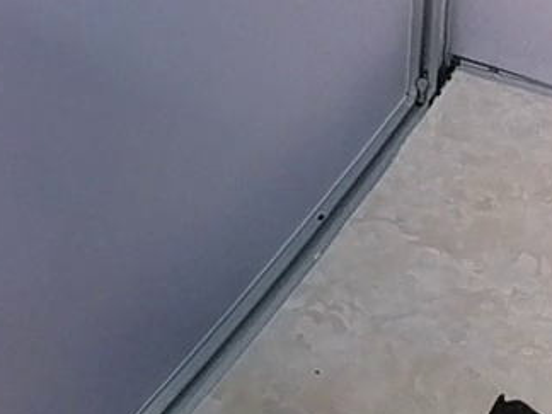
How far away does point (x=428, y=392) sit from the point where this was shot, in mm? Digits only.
291
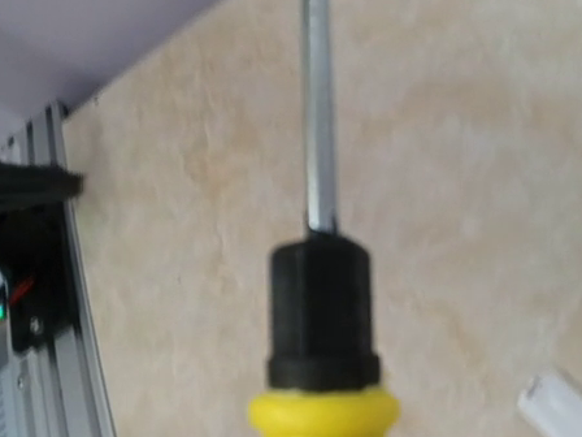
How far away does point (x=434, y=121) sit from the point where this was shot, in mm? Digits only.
442
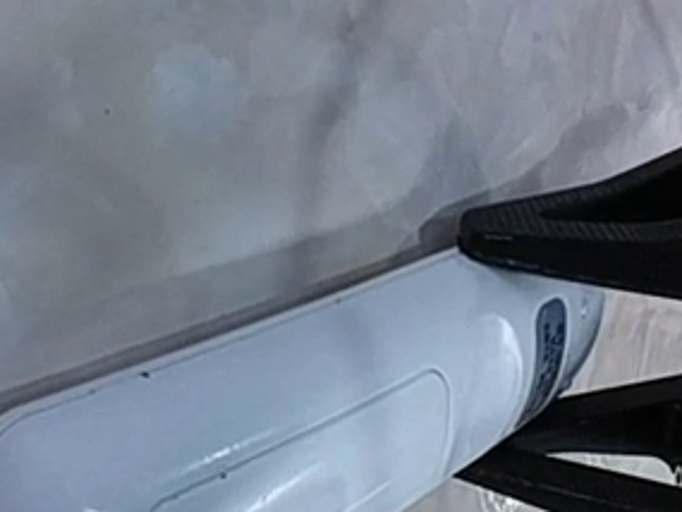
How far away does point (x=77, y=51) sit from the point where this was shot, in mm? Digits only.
104
